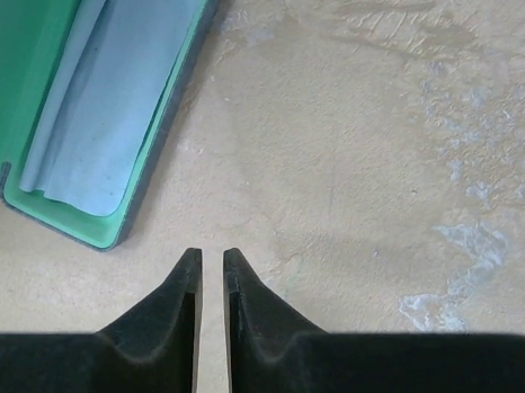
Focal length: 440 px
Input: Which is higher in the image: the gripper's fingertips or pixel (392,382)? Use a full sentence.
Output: In the image, the gripper's fingertips appear higher than pixel (392,382).
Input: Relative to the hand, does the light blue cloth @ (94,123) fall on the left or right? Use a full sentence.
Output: In the photo, the light blue cloth @ (94,123) is found to the left of the gripper.
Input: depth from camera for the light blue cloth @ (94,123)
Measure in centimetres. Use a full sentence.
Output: The z-distance from the camera to the light blue cloth @ (94,123) is 21.3 centimetres.
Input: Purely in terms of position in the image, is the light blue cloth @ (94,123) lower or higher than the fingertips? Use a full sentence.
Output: In the image, the light blue cloth @ (94,123) appears higher than the fingertips.
